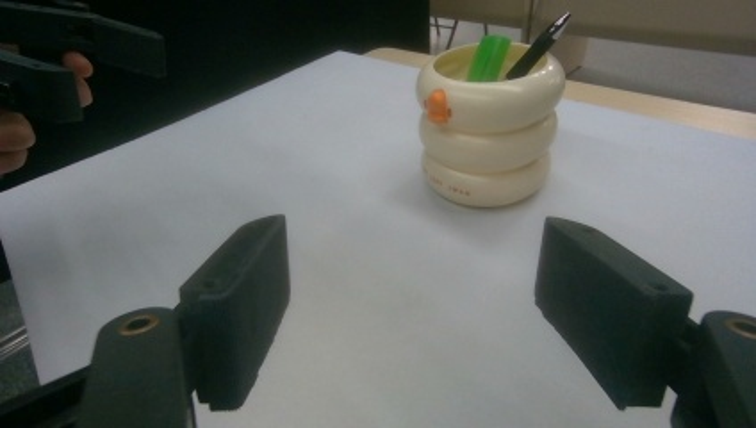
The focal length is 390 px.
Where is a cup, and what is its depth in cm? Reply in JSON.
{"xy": [489, 122], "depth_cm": 24.9}
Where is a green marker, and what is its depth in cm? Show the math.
Pixel: (493, 49)
Opposite edges: (474, 55), (501, 64)
Apparent size = √((501 − 474)² + (64 − 55)²) = 28 px
True size ≈ 2.1 cm
Depth = focal length × true size / apparent size = 390 × 2.1 / 28 = 29.2 cm
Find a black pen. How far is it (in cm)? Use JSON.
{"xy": [539, 49], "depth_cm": 26.4}
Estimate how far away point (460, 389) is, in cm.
19.9
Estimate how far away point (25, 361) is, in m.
0.266
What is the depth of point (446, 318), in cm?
23.3
